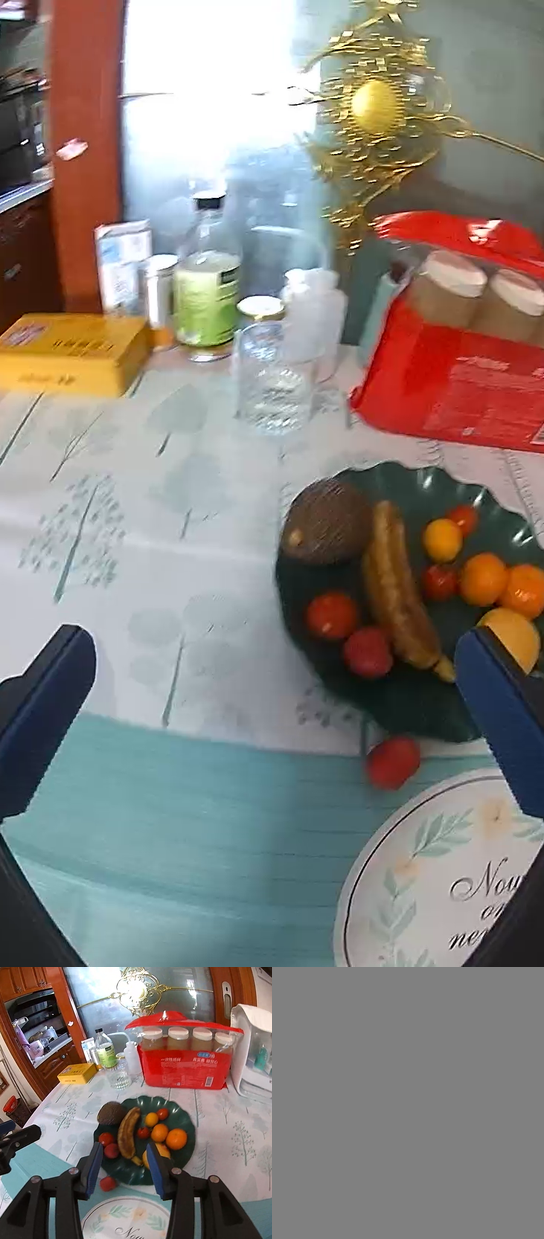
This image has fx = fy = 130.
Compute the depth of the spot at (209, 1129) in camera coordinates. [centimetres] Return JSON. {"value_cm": 29.8}
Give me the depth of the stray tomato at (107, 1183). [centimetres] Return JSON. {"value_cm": 21.8}
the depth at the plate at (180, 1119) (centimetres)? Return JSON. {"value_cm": 31.5}
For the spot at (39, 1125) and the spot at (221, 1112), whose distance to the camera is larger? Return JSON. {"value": "spot at (39, 1125)"}
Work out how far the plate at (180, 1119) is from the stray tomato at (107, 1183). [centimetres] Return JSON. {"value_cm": 22.3}
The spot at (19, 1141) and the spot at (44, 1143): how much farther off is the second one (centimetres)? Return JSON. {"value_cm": 24.9}
